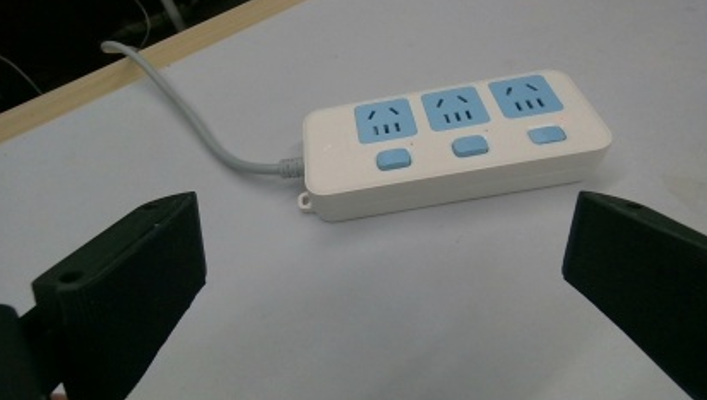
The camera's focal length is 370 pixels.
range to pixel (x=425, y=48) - 309 mm
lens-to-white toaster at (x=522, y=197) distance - White toaster not visible
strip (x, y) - (x=456, y=144)
